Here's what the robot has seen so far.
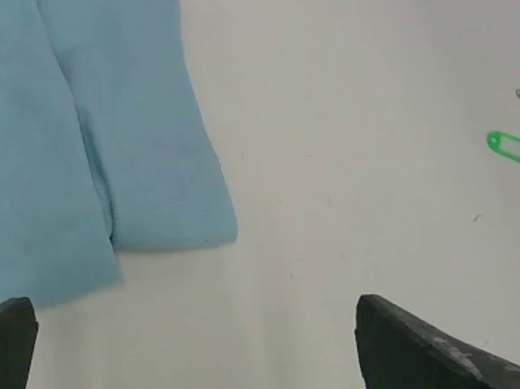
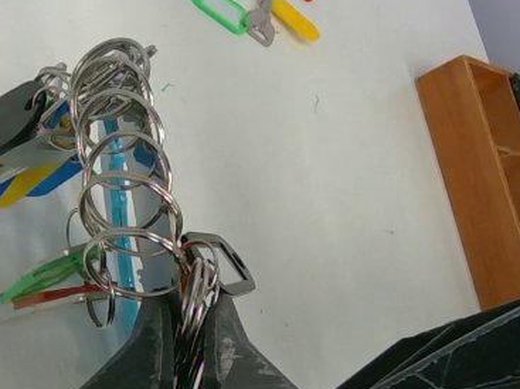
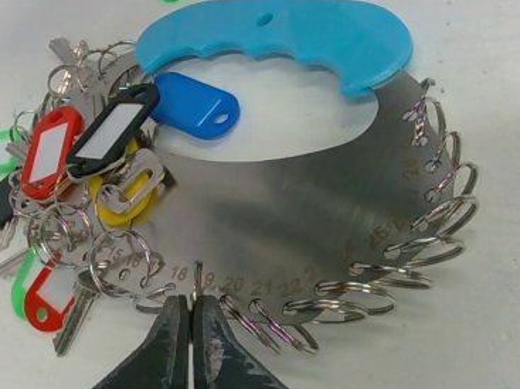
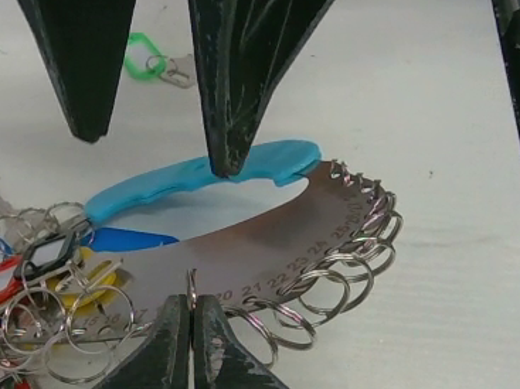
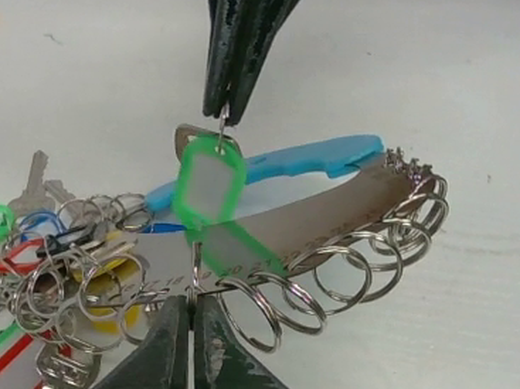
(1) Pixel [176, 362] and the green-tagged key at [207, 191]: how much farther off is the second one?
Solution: 0.071 meters.
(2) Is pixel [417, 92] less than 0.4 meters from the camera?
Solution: Yep.
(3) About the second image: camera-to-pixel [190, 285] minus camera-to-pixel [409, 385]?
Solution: -0.028 meters.
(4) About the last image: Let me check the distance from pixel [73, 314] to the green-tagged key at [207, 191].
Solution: 0.062 meters.
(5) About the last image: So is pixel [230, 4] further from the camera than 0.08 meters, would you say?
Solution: Yep.
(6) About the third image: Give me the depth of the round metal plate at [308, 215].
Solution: 0.174 meters.
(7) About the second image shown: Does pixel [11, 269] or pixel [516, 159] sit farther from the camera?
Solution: Pixel [516, 159].
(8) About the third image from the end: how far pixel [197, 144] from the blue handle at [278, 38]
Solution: 0.048 meters.
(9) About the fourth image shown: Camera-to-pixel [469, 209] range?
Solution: 0.265 meters.
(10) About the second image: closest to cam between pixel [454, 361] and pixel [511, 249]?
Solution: Pixel [454, 361].
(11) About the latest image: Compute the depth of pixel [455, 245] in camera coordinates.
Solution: 0.249 meters.
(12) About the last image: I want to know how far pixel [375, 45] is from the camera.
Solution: 0.336 meters.
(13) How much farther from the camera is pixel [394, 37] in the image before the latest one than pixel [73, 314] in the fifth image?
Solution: 0.171 meters.
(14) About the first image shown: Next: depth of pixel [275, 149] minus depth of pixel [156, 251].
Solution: 0.067 meters.
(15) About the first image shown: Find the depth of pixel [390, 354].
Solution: 0.123 meters.
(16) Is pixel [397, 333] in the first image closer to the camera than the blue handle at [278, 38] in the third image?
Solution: Yep.
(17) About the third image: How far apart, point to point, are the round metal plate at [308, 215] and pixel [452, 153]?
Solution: 0.045 meters.
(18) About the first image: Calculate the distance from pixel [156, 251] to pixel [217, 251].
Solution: 0.041 meters.
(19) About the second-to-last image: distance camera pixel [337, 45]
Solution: 0.341 meters.
